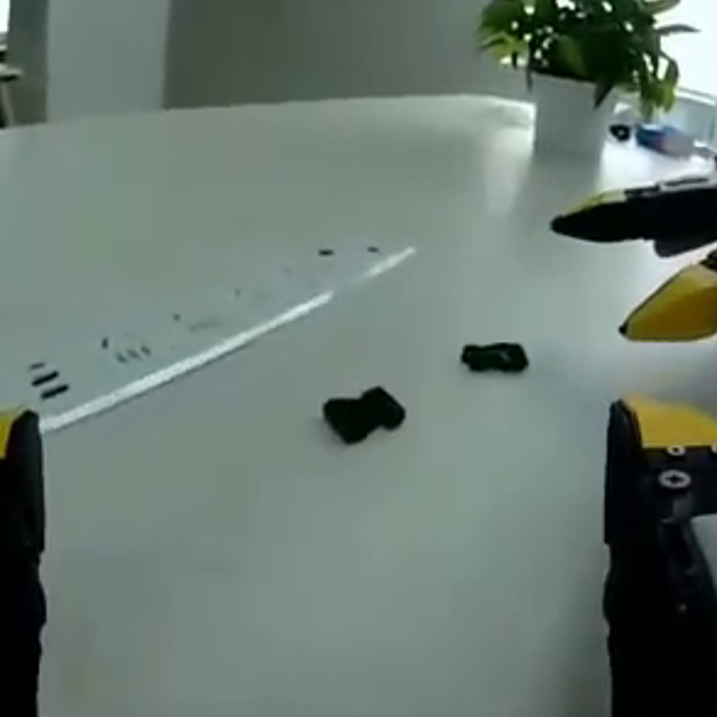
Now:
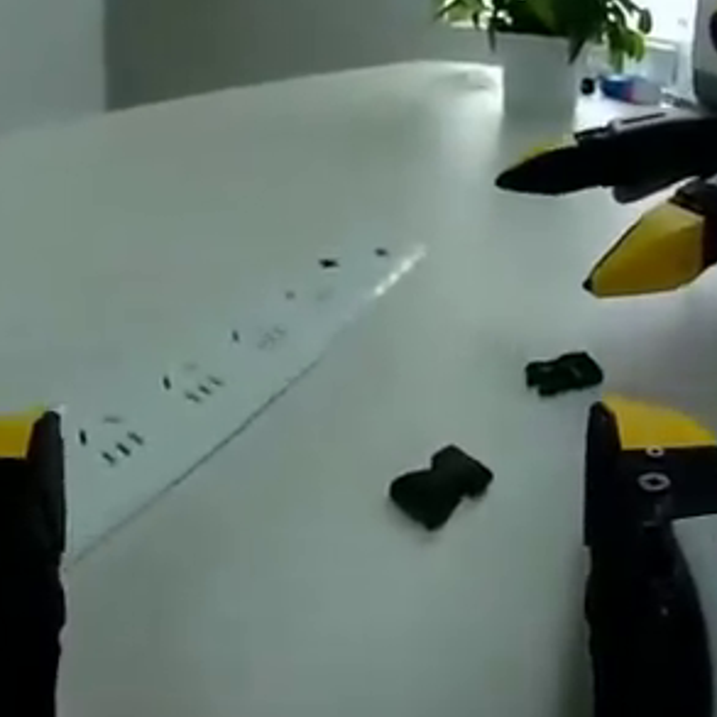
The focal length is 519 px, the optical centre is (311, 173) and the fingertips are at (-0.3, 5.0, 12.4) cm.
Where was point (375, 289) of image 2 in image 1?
[363, 275]
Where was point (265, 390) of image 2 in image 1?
[253, 330]
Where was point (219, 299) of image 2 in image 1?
[226, 275]
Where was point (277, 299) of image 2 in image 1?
[279, 273]
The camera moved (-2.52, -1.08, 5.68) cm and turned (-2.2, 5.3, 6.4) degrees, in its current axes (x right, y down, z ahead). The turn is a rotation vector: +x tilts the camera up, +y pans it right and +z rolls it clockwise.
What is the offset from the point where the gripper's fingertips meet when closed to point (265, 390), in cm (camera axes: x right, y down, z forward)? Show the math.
Match in image 1: (253, 330)
Lens distortion: too large to triangulate
Depth ≈ 18.7 cm
Right of the camera ≈ -1.8 cm
Down from the camera ≈ 8.3 cm
Offset = (right, down, depth) − fingertips = (-1.8, 8.3, 18.7) − (-0.3, 5.0, 12.4) = (-1.5, 3.3, 6.3) cm
Between the fingers? no
